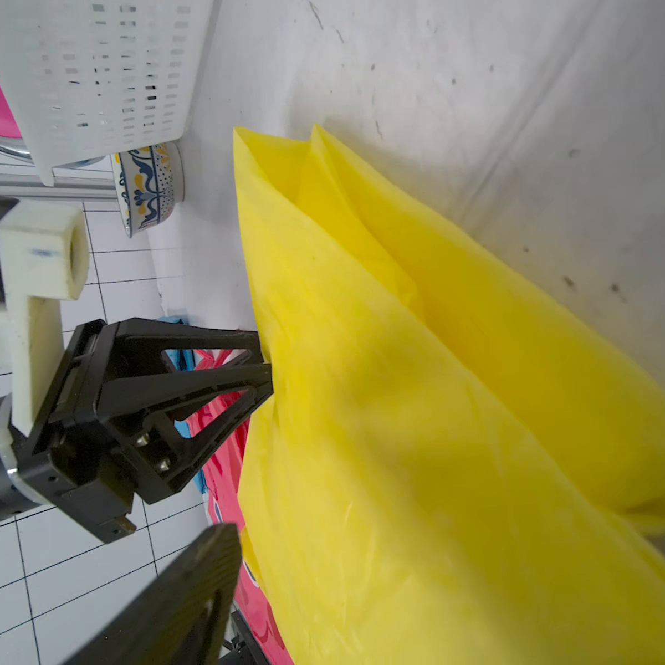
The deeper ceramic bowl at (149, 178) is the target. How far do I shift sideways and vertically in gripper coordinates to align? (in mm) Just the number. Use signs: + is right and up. (-223, 53)
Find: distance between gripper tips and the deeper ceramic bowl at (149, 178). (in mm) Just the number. 386
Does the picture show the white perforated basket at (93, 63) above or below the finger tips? above
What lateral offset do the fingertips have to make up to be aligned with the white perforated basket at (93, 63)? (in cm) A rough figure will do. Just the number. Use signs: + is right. -17
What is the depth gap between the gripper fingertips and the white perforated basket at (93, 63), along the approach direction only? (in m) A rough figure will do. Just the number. 0.19
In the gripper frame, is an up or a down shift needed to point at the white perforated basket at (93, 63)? up
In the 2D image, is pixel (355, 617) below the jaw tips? yes
